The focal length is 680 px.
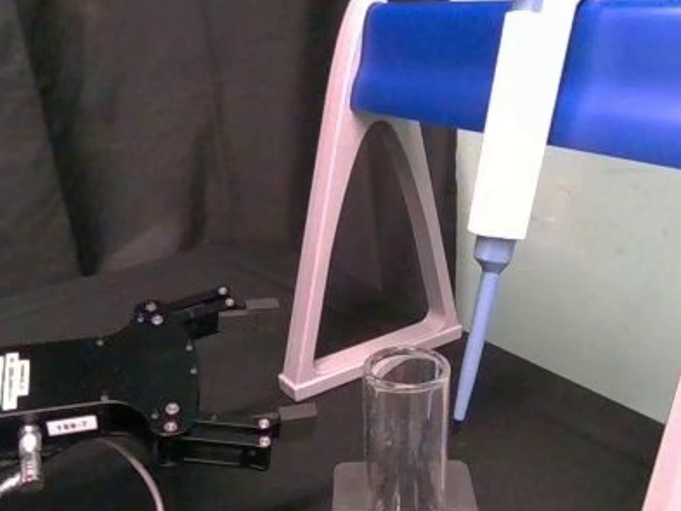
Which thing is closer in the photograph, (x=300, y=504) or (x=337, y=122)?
(x=300, y=504)

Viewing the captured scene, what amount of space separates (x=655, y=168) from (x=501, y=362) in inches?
13.29

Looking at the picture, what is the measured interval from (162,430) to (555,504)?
23.9cm

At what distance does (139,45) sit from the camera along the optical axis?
0.71 m

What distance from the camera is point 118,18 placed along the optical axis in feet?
2.28

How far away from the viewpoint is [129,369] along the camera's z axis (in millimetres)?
324

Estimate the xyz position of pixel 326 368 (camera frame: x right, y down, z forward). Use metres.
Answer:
(-0.011, 0.087, 0.527)

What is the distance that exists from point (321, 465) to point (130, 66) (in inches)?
18.92

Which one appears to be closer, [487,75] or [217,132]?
[487,75]

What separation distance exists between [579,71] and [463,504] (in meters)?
0.23

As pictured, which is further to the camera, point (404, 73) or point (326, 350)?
point (326, 350)

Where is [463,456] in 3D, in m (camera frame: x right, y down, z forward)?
(0.081, 0.132, 0.442)

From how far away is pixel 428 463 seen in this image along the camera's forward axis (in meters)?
0.14

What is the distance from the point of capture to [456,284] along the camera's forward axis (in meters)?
1.00

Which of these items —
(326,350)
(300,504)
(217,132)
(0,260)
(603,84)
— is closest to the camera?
(603,84)

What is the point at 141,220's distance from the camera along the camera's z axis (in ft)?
2.54

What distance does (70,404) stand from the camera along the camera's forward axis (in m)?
0.30

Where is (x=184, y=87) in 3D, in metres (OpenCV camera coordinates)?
(-0.170, -0.184, 0.752)

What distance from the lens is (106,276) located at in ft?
2.41

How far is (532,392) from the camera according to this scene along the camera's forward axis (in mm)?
506

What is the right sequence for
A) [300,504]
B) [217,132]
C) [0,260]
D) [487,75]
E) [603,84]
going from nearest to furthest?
[603,84], [487,75], [300,504], [0,260], [217,132]

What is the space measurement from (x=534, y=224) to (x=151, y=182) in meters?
0.48

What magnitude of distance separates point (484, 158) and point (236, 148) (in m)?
0.53
